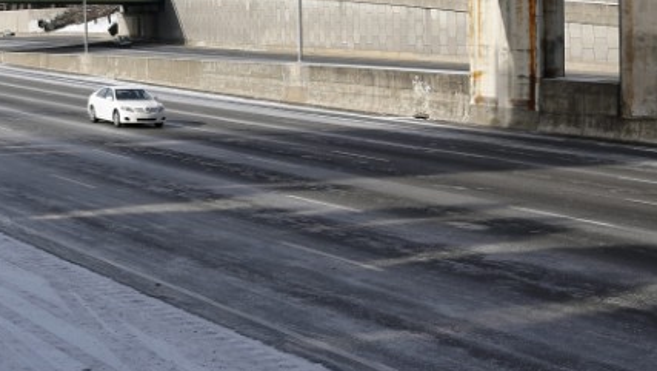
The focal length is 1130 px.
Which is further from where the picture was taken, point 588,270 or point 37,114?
point 37,114

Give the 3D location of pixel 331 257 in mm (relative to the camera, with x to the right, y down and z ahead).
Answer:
(34, 992, 15669)

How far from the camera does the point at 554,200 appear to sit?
20364 millimetres

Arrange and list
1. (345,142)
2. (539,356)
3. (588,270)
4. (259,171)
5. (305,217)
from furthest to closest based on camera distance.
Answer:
1. (345,142)
2. (259,171)
3. (305,217)
4. (588,270)
5. (539,356)

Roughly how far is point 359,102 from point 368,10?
37.5 metres

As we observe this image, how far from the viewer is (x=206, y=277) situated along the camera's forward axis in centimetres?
1450

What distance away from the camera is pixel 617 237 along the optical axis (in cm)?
1693

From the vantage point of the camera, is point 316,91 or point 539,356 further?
point 316,91

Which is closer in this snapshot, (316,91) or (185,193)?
(185,193)

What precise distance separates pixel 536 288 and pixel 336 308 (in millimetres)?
2578

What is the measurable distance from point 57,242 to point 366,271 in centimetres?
498

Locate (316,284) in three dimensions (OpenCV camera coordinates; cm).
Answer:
(-16, 122, 1413)

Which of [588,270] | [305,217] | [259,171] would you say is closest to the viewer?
[588,270]

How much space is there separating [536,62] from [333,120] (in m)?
7.89

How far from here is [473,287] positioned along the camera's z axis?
45.6 ft

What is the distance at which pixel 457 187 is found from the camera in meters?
22.2

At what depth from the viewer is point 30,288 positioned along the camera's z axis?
1374 cm

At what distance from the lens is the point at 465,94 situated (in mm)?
34829

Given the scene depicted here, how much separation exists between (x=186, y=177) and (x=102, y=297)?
35.6ft

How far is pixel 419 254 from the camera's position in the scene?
15811 mm

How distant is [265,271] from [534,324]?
4021mm

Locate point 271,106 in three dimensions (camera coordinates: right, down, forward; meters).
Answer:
(-2.21, -3.03, 43.28)

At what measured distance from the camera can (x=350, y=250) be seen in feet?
53.1
